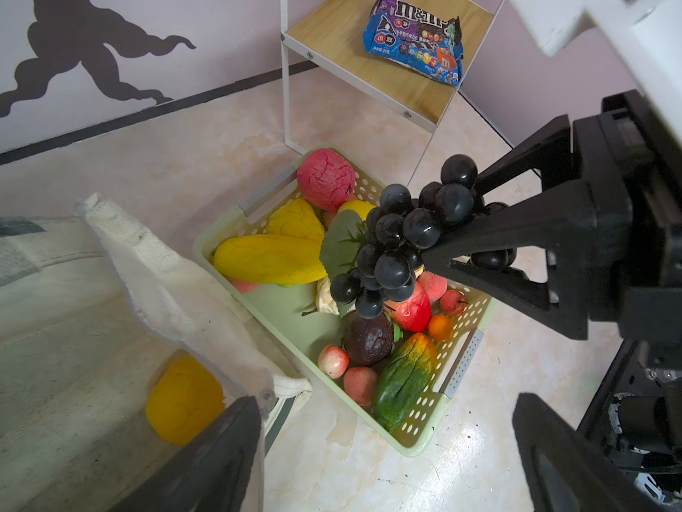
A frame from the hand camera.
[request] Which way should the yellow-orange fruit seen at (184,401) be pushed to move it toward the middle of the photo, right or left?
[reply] Right.
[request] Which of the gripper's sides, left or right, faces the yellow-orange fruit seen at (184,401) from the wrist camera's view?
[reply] Left.
